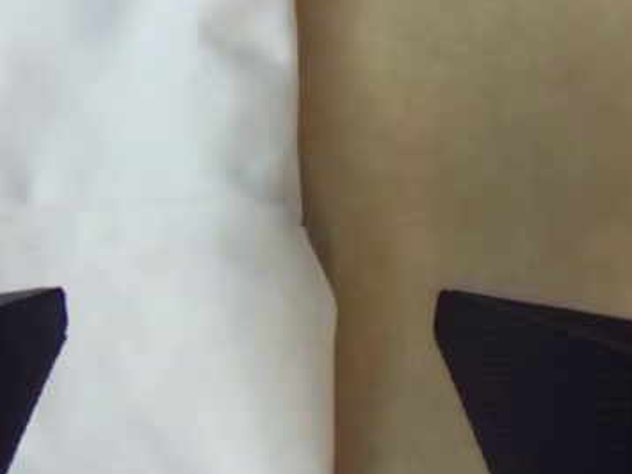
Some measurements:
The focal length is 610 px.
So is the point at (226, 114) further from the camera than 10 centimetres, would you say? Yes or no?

Yes

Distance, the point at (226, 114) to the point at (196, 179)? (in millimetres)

About 20 millimetres, straight-line.

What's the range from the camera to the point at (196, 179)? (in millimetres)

About 168 millimetres from the camera.

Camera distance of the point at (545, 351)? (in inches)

Approximately 3.1 inches.

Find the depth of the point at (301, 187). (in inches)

Maybe 6.7 inches.

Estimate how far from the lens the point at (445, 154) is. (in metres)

That's 0.168 metres.

